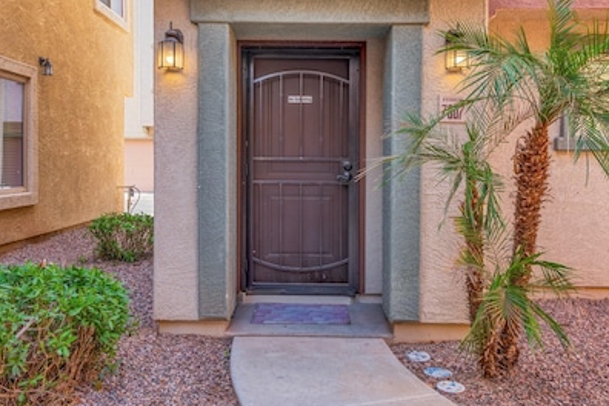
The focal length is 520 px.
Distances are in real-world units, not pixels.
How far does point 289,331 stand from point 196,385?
46.5 inches

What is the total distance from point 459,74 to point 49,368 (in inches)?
153

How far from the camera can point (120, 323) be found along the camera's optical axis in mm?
3553

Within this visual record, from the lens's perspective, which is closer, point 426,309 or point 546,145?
point 546,145

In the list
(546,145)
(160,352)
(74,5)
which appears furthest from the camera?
(74,5)

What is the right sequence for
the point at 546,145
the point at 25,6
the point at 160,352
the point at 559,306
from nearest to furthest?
the point at 546,145
the point at 160,352
the point at 559,306
the point at 25,6

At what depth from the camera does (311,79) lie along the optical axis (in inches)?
220

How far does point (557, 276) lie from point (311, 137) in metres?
2.89

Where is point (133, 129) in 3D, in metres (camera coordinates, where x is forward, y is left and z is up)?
(20.37, 6.80, 2.93)

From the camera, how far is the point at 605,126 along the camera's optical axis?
317cm

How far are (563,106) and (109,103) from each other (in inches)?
432

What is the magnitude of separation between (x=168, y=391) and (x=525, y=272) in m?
2.59

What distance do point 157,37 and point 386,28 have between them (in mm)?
2080

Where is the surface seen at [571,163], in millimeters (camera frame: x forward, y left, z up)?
(5878, -3010, 454)

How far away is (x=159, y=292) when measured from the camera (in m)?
4.76

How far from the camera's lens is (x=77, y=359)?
342 centimetres

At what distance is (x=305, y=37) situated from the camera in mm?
5060

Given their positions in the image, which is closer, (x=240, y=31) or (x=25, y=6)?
(x=240, y=31)

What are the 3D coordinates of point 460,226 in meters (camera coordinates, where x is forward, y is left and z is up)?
(3.97, -1.18, -0.17)

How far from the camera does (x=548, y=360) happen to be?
14.0 ft

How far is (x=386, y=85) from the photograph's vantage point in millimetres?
4848

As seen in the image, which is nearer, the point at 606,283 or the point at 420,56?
the point at 420,56

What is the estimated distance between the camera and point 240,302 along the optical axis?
5621mm
